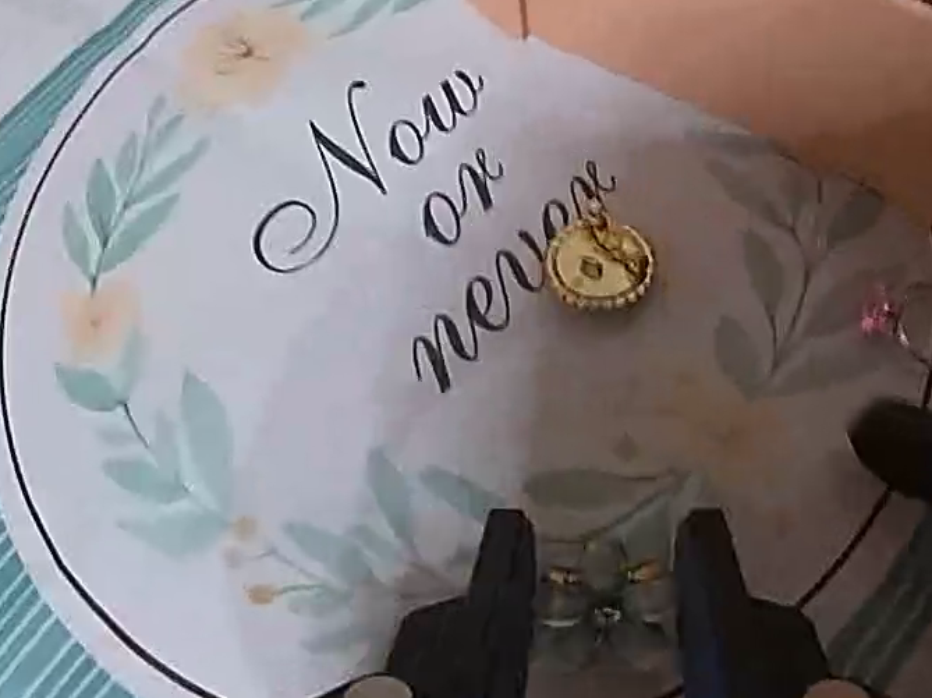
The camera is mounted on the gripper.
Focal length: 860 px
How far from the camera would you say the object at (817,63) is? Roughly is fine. 6 inches
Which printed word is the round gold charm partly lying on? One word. never
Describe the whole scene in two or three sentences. A round gold charm with a beaded edge lies on a white printed sheet with a leaf and flower wreath and cursive lettering. Dark gripper jaws come in from the bottom, with a shiny trinket between them and a small pink sparkly item at the right edge. A peach surface fills the top right corner, and teal striped material shows around the sheet.
